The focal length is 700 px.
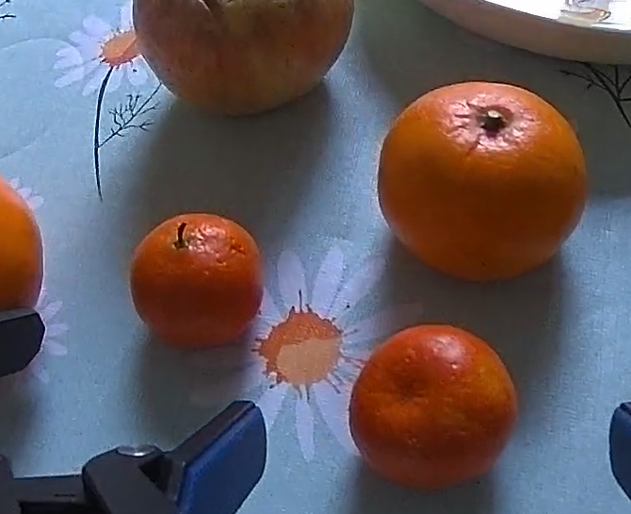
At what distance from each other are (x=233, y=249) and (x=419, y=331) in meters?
0.054

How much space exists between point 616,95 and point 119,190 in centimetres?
17.8

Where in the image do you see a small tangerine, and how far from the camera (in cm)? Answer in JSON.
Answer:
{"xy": [432, 405], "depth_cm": 15.0}

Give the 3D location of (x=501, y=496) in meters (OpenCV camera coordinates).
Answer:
(0.045, 0.060, 0.164)

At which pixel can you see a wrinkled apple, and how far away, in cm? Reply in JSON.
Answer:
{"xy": [242, 9], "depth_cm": 19.5}

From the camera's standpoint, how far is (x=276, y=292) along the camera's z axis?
8.02 inches

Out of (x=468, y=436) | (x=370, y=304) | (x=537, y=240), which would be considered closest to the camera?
(x=468, y=436)

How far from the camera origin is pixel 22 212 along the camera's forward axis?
0.630 feet

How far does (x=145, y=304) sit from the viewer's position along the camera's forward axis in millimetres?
184

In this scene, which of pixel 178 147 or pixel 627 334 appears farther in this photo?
pixel 178 147

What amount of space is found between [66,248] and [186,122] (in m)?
0.062

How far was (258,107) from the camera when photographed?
223mm

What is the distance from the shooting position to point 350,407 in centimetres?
16.3

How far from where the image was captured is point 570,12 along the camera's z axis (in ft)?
0.822

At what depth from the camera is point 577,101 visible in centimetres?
23.2

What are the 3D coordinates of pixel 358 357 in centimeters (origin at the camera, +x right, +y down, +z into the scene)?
(1.1, 2.7, 19.0)

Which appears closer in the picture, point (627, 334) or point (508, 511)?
point (508, 511)

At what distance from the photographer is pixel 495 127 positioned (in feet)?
0.567
